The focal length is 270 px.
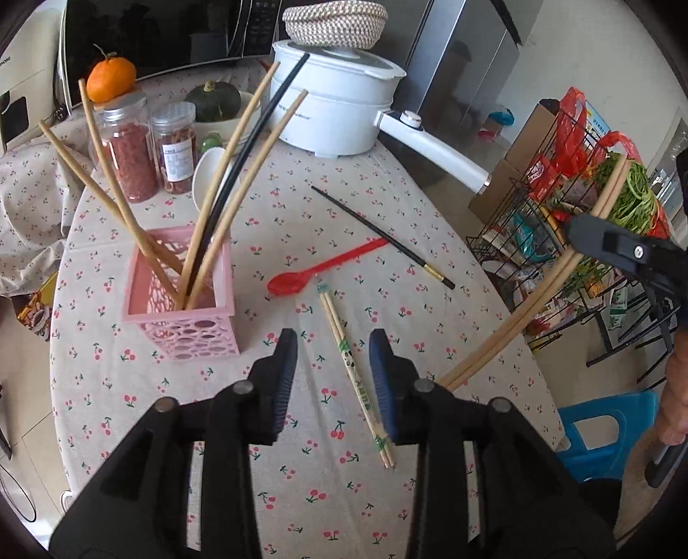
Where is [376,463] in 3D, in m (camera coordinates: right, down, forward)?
(0.040, 0.173, 0.189)

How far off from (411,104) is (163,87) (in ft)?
1.761

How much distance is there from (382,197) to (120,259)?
38.4 centimetres

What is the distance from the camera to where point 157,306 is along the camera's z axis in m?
0.180

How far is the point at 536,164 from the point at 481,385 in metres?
0.413

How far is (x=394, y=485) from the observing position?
0.579ft

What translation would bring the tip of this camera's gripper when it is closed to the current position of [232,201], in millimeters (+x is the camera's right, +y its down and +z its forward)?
(-64, -79, 27)

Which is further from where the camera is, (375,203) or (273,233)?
(375,203)

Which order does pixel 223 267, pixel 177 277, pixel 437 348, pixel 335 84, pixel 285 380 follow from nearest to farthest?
pixel 285 380 < pixel 223 267 < pixel 177 277 < pixel 437 348 < pixel 335 84

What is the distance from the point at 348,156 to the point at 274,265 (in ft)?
0.914

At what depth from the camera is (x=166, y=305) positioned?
0.667 feet

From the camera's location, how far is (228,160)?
151 millimetres

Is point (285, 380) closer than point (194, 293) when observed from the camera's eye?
Yes

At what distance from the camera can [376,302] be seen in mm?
292

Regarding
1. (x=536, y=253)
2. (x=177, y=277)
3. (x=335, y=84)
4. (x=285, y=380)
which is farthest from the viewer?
(x=536, y=253)

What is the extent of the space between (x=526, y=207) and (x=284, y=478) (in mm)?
552

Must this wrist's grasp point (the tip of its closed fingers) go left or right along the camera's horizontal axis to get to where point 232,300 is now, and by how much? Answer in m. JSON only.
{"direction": "left", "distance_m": 0.059}

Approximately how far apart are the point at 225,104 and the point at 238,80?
27.0 centimetres

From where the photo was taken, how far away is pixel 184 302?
0.179 metres

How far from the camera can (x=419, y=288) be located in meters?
0.318

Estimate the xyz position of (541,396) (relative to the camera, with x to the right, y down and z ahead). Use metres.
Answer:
(0.294, 0.177, 0.253)

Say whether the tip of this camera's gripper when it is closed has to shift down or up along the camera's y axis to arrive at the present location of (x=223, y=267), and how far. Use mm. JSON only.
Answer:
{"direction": "up", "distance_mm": 37}

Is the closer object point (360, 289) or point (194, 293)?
point (194, 293)

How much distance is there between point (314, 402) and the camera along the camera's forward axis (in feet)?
0.705

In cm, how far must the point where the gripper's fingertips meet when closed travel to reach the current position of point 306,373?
11.8

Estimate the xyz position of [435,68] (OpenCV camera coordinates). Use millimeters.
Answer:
(214, -418, 398)

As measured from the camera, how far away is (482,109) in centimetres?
81.6
